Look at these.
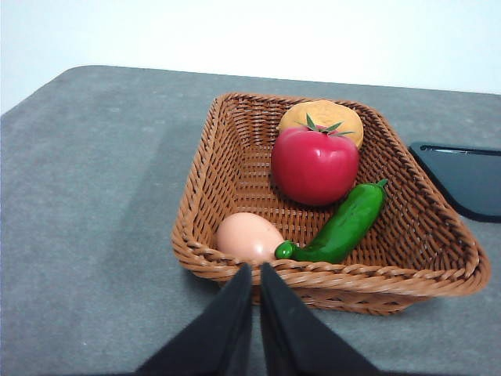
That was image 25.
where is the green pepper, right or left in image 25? Right.
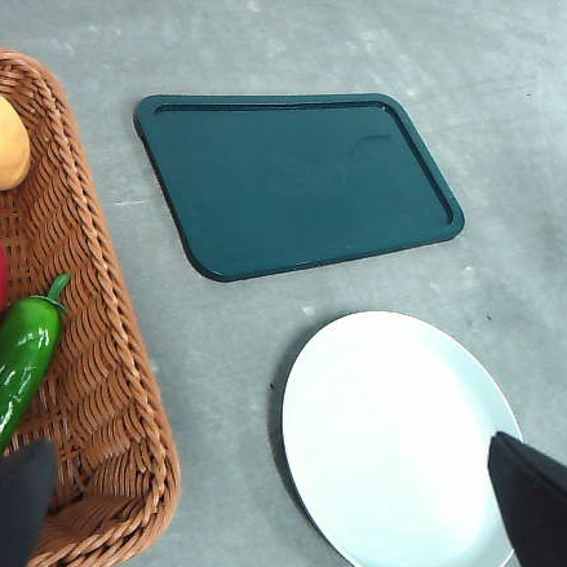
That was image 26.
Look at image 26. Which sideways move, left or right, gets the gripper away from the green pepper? Right.
